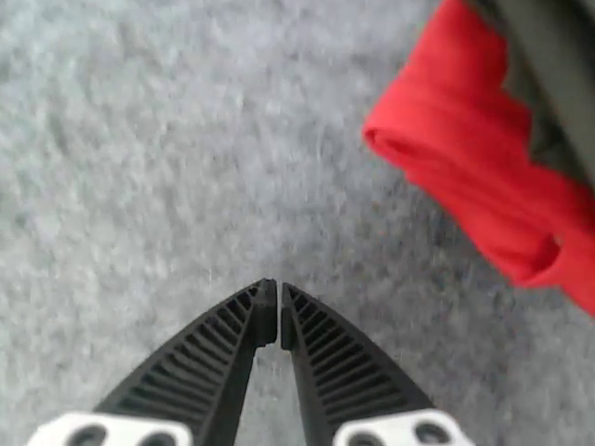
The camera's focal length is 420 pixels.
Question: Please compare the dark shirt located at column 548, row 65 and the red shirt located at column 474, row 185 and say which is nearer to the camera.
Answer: The dark shirt

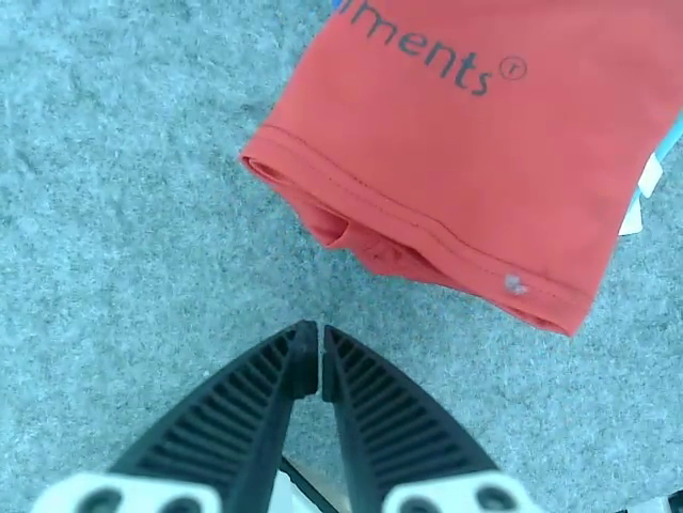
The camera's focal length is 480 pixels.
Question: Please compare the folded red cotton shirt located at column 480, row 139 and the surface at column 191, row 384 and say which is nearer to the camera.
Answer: The folded red cotton shirt located at column 480, row 139

